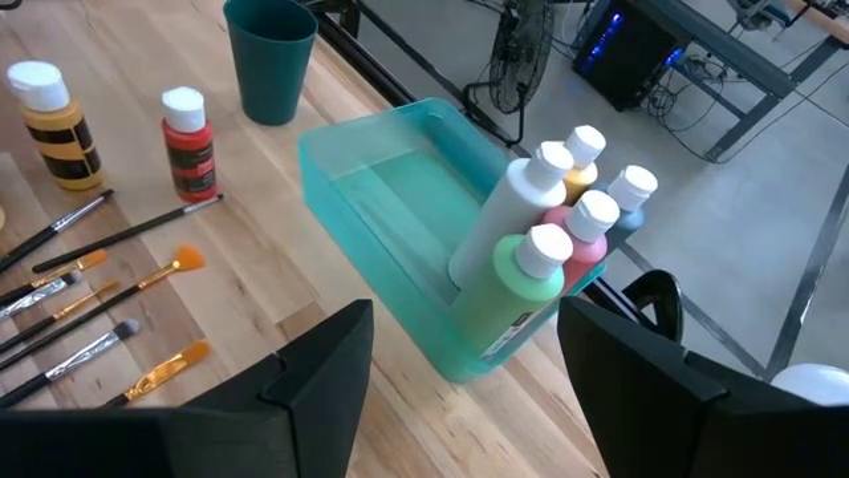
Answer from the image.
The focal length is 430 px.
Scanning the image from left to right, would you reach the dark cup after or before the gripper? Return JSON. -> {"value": "before"}
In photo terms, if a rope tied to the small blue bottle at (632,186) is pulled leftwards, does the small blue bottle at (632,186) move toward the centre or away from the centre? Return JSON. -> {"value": "toward the centre"}
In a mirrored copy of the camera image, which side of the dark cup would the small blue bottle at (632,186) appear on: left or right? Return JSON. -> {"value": "left"}
